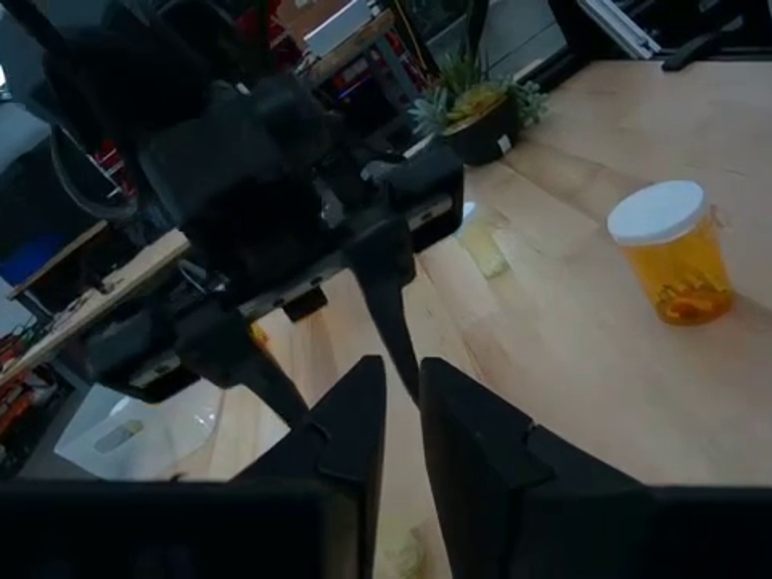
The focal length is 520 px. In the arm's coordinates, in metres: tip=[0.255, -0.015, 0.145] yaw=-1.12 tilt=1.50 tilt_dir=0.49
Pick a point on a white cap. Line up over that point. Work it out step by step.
White cap: at (658, 214)
Going straight down, the gripper lands: below the image
Error right in the image: about 0.107 m
Error up in the image: about 0.156 m
Image right, in the arm's axes = (cos(yaw), sin(yaw)) = (cos(-1.12), sin(-1.12)) = (0.436, -0.900)
Image up, in the arm's axes = (-sin(yaw), cos(yaw)) = (0.900, 0.436)
Move = error right * image right + error up * image up = 0.107 * (0.436, -0.900) + 0.156 * (0.900, 0.436) = (0.187, -0.028) m
New position = tip + move = (0.255, -0.015) + (0.187, -0.028) = (0.442, -0.043) m
Length of the move = sqrt(0.187^2 + (-0.028)^2) = 0.189 m
Lined up already (within 0.02 m)? 0.189 >= 0.02, so no
